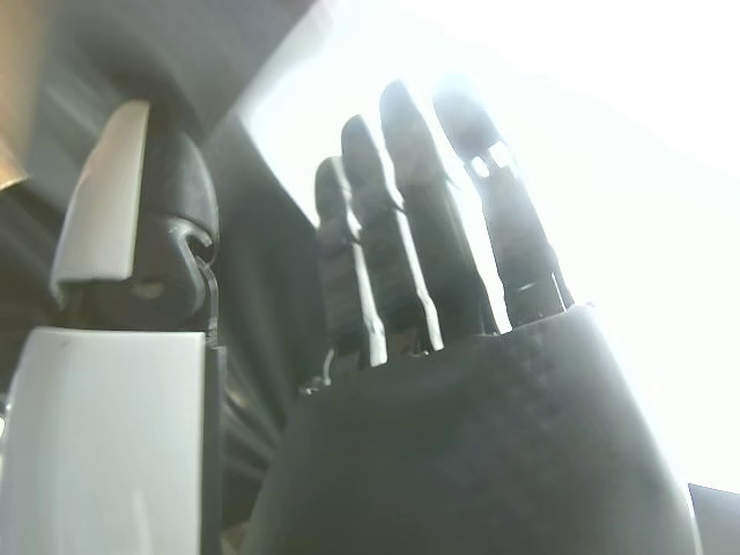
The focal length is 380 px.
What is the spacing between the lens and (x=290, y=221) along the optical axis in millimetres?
621
